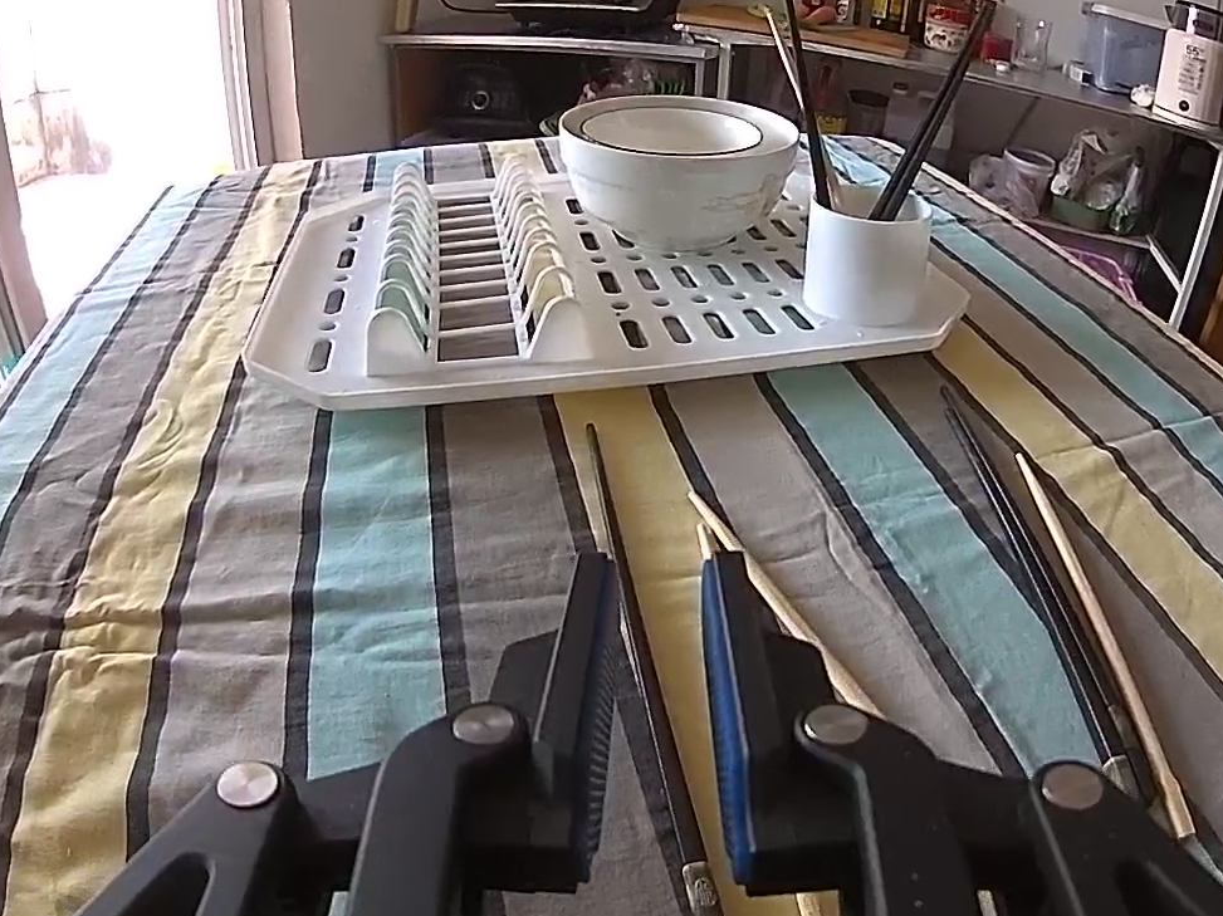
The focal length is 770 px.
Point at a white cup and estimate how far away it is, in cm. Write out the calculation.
Location: (867, 272)
Edge pixels: (807, 249), (927, 262)
Size in pixels = √((927 - 807)² + (262 - 249)²) = 121 px
Real size ≈ 6.5 cm
Depth = focal length × real size / size in pixels = 770 × 6.5 / 121 = 41.4 cm
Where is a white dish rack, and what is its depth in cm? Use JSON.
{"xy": [378, 317], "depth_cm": 33.1}
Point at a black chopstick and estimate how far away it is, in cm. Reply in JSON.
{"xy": [700, 895], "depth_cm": 16.2}
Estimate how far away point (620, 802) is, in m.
0.190
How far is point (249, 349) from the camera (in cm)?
34.3
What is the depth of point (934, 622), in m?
0.251
